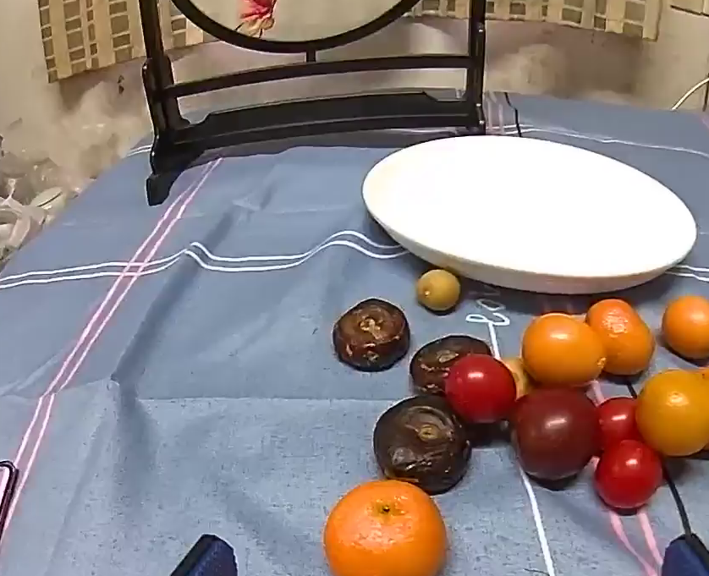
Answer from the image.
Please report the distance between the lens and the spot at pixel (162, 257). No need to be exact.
16 in

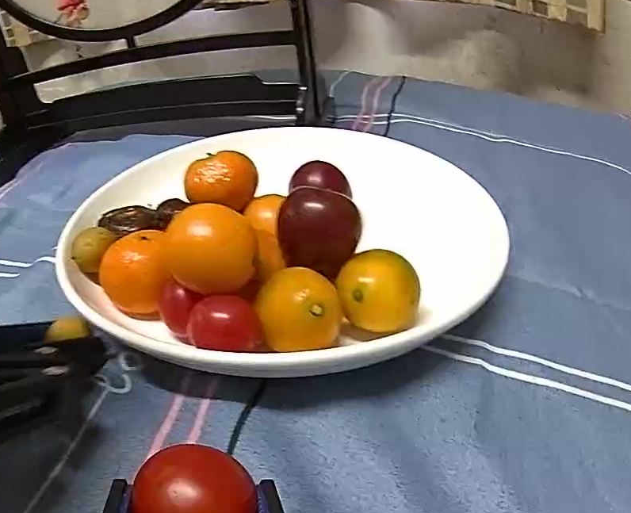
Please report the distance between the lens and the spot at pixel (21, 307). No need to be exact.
10 in

